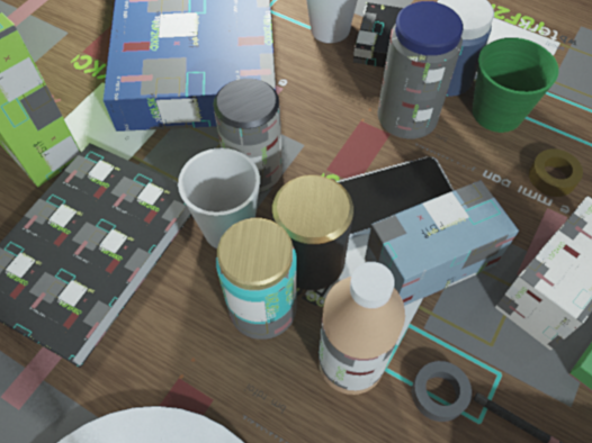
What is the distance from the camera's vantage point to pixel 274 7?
83.2cm

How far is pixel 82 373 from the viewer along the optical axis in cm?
56.3

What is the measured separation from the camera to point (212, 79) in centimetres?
68.5

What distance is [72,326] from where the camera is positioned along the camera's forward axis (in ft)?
1.847

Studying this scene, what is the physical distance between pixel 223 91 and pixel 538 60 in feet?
1.229

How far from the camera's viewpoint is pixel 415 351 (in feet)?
1.880

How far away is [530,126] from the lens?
2.361 feet

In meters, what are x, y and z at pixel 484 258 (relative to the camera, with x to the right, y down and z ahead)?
(0.189, 0.037, 0.581)

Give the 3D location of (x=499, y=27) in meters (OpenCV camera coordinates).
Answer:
(0.281, -0.268, 0.810)

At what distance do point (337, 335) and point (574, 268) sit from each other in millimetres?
248

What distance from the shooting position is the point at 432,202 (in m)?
0.572

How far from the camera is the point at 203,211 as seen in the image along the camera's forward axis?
547 millimetres

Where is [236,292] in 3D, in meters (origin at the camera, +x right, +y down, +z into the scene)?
(-0.049, 0.060, 0.486)

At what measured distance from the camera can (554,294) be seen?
0.522 metres
